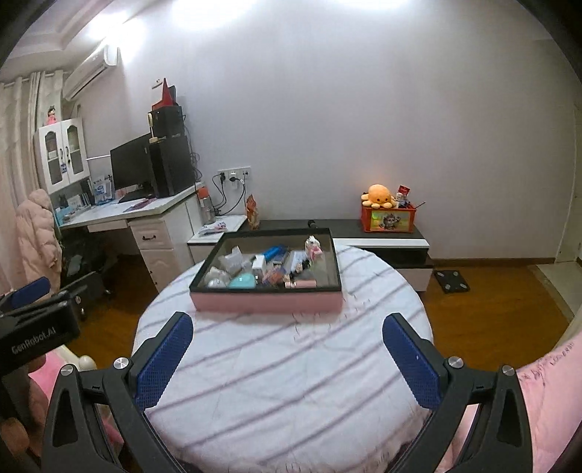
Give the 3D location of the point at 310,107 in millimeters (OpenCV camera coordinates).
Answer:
(123, -802, 1246)

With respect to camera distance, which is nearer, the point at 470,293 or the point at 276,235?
the point at 276,235

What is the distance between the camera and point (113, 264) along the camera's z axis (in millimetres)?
1978

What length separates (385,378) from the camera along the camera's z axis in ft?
0.815

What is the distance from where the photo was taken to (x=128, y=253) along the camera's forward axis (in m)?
2.025

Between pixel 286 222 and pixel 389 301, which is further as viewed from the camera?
pixel 286 222

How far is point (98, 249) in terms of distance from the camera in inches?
57.25

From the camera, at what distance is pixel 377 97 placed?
114.9 centimetres

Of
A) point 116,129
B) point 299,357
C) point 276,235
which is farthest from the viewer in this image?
point 116,129

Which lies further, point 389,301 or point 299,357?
point 389,301

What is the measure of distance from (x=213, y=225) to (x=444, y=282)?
5.628ft

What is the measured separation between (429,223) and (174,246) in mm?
1718

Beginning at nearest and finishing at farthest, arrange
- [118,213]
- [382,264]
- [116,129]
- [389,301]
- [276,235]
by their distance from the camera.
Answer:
[389,301]
[382,264]
[276,235]
[118,213]
[116,129]

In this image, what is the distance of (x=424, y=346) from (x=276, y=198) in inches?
59.03

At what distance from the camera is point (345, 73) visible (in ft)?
3.657

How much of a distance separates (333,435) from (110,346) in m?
1.607

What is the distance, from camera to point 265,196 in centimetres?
153.5

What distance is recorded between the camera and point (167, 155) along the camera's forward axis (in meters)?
1.174

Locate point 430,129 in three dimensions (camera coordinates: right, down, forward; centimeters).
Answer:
(91.6, -71.6, 117.4)

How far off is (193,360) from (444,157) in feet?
5.573

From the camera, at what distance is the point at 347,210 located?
1.505 m

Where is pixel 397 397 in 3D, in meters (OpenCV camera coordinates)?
(0.142, 0.206, 0.217)

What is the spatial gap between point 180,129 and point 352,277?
1.422 meters
